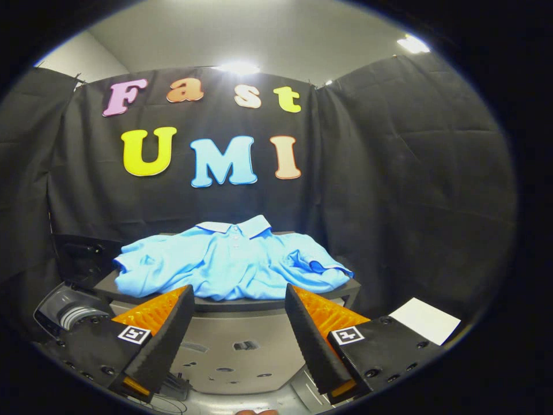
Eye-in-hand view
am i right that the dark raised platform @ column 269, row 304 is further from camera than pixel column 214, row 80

No

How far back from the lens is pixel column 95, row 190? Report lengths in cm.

Approx. 63.8 cm

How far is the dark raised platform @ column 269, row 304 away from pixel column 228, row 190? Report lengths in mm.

Approx. 863 mm

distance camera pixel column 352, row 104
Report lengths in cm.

Approx. 107.0 cm

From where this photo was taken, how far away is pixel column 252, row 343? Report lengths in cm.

Approx. 21.4 cm

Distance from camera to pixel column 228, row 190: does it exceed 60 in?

No

